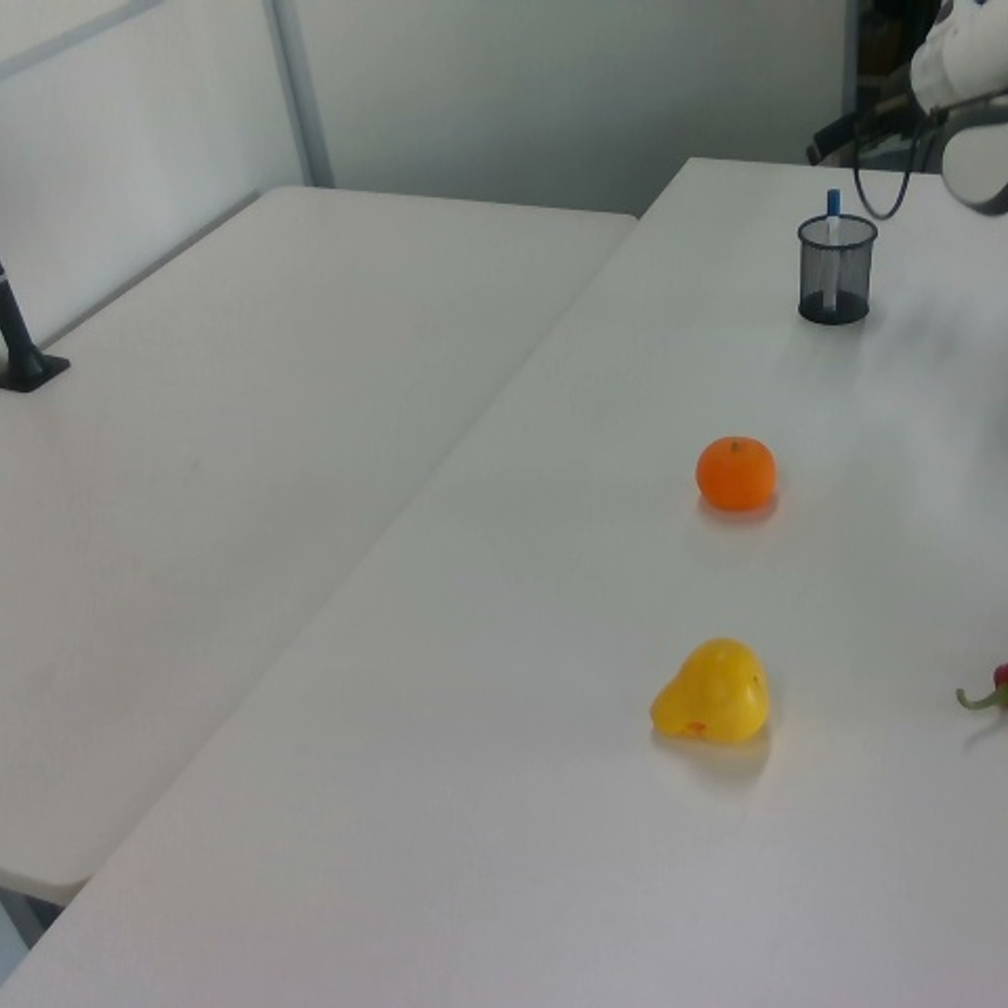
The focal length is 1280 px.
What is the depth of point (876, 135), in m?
1.34
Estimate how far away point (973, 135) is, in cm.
112.1
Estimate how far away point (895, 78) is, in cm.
128.6
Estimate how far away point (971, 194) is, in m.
1.15
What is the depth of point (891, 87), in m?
1.29
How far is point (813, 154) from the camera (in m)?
1.38
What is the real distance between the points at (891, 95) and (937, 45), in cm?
7.9
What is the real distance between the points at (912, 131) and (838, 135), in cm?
7.4
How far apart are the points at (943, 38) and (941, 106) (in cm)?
6.1
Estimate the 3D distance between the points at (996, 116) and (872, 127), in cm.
23.0
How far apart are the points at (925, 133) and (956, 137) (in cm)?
17.4
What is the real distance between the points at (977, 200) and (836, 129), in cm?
23.0
